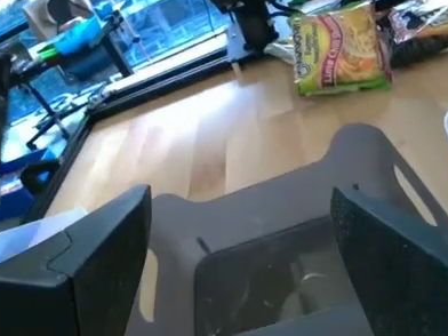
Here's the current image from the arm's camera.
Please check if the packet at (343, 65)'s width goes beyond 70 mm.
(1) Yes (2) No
(1) Yes
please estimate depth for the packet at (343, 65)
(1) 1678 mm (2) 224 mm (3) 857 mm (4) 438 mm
(4) 438 mm
